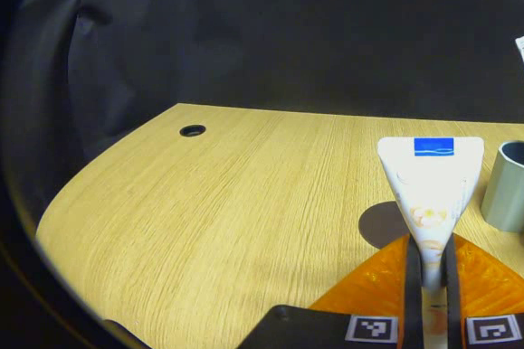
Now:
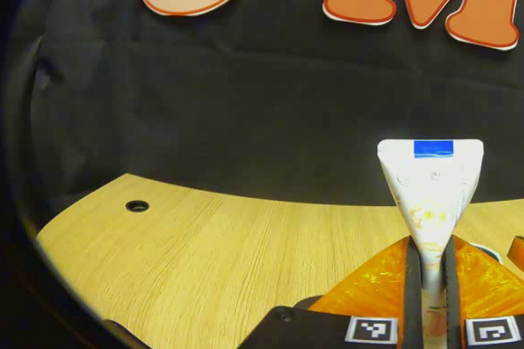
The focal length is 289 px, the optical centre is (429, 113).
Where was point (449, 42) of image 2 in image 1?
out of view
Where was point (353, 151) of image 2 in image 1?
[422, 61]
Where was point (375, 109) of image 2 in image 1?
[443, 21]
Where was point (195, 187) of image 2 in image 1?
[254, 106]
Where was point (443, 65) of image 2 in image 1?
out of view
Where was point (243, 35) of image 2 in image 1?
out of view
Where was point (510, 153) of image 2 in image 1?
out of view
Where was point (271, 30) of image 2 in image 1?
out of view
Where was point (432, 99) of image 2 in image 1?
[497, 17]
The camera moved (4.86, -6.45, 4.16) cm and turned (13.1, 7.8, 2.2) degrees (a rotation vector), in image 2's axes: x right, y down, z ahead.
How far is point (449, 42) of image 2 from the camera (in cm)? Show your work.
In image 1: out of view, so can't triangulate
Depth ≈ 52.8 cm
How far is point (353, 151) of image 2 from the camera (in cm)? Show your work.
In image 1: (422, 61)
Lens distortion: too large to triangulate
Depth ≈ 55.8 cm
